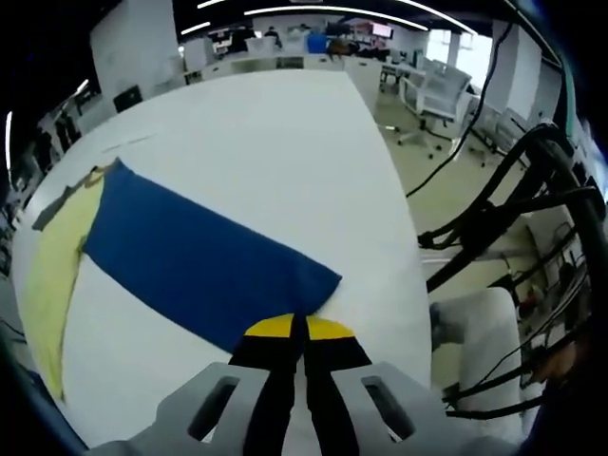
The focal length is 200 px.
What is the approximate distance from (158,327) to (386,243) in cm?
19.5

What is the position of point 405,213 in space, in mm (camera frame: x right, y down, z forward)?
(100, -14, 174)

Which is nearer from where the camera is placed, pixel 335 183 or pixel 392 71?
pixel 335 183

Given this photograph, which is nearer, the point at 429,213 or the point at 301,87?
the point at 301,87

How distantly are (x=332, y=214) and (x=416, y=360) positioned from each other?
137mm

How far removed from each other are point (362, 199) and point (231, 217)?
0.123 metres

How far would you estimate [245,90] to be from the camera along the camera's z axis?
461mm

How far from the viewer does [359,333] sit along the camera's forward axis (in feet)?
0.373

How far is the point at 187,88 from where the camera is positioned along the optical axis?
65.7cm

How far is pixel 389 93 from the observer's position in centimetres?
288.9

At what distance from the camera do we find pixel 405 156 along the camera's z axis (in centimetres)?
155.3

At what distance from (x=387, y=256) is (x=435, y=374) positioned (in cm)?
109.9

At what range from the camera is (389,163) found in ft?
0.726

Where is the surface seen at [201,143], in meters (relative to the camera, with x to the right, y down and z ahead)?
(-0.154, -0.132, 0.268)

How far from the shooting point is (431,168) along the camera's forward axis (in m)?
1.463

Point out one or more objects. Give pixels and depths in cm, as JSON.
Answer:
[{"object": "office chair", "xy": [446, 100], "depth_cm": 112.6}, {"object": "blue sleeve", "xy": [200, 261], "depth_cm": 14.4}]

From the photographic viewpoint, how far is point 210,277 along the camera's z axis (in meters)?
0.136
